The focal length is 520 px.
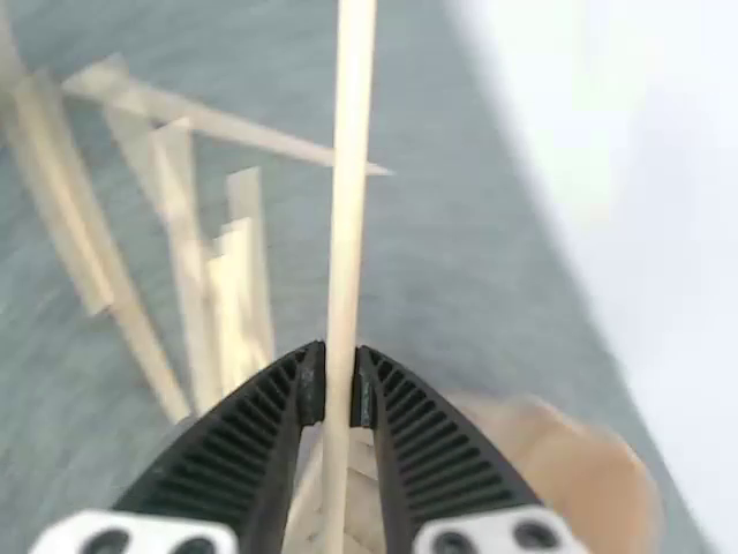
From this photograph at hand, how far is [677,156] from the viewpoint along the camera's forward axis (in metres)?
0.356

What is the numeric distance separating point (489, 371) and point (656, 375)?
0.530 feet

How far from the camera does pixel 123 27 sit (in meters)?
0.299

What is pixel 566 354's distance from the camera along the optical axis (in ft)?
1.574

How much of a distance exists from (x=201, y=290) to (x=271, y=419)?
0.227 m

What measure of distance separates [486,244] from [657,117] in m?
0.154

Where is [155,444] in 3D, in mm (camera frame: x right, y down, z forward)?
(-126, 93, 293)

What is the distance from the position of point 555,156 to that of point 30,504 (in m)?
0.415

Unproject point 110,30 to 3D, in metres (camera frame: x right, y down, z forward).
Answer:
(-0.153, -0.140, 0.295)

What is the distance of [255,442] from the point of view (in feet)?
0.315

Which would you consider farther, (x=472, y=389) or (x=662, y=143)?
(x=472, y=389)

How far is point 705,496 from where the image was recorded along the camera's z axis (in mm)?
503

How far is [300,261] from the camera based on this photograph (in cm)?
35.0

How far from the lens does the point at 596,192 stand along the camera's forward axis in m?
0.412

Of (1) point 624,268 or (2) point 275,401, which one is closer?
(2) point 275,401

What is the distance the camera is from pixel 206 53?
327 millimetres

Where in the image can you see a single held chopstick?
[352, 139]

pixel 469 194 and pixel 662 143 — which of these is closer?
pixel 662 143
